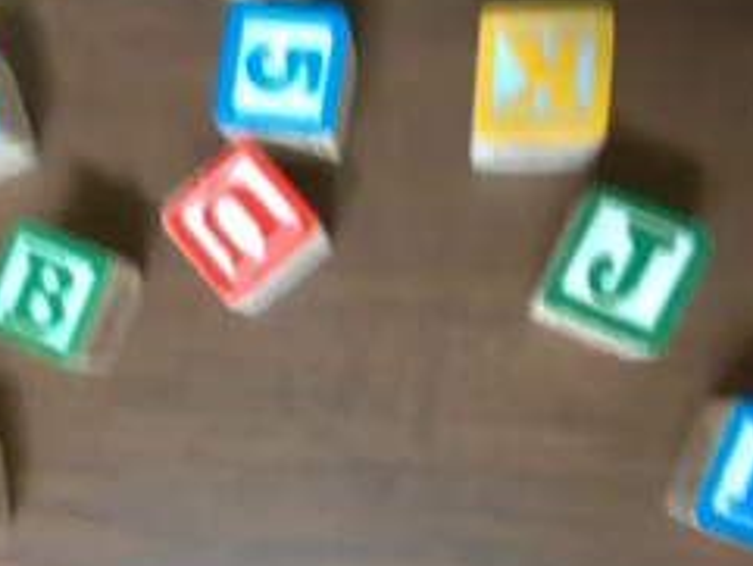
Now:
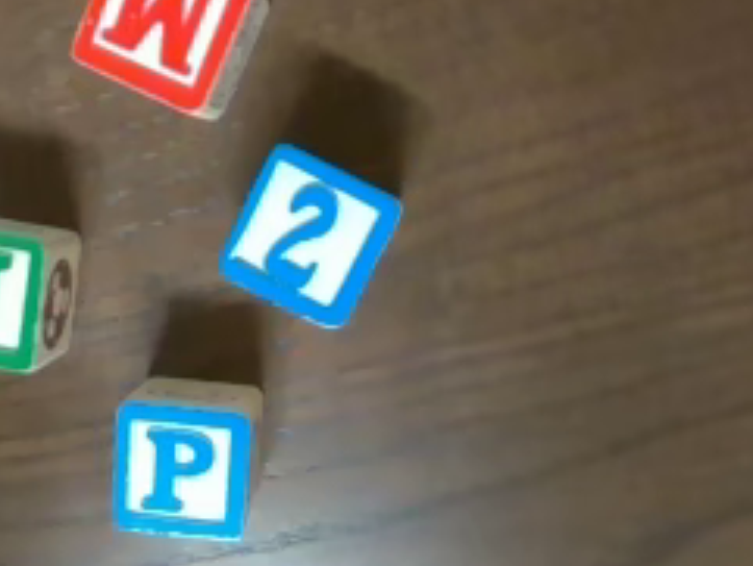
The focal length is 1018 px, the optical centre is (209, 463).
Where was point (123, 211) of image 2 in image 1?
[734, 245]
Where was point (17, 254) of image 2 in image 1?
[679, 239]
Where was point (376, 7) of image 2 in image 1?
out of view
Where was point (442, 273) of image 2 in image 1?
out of view
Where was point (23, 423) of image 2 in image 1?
[560, 416]
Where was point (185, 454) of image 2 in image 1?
out of view
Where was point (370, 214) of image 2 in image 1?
out of view
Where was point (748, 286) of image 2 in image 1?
out of view
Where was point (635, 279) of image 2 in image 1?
out of view
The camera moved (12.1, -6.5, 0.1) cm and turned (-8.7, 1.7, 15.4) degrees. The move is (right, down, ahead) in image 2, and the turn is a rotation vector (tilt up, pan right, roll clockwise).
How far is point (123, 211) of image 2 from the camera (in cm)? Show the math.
Same point in image 1: (734, 245)
Lens distortion: small
Without the rotation = (734, 245) rotated by (8.7, -1.7, -15.4) degrees = (624, -54)
Parallax in x = 624 - 123 = 501 px
Pixels from centre = 624 - 209 = 415 px
Depth = (focal length · move right - pixels from centre · move ahead) / parallax = (1018 · 12.1 - 415 · 0.1) / 501 = (12317.8 - 41.5) / 501 = 12276.3 / 501 = 24.5 cm
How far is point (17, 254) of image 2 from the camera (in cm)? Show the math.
Same point in image 1: (679, 239)
Lens distortion: small
Without the rotation = (679, 239) rotated by (8.7, -1.7, -15.4) degrees = (568, -45)
Parallax in x = 568 - 17 = 551 px
Pixels from centre = 568 - 209 = 359 px
Depth = (focal length · move right - pixels from centre · move ahead) / parallax = (1018 · 12.1 - 359 · 0.1) / 551 = (12317.8 - 35.9) / 551 = 12281.9 / 551 = 22.3 cm
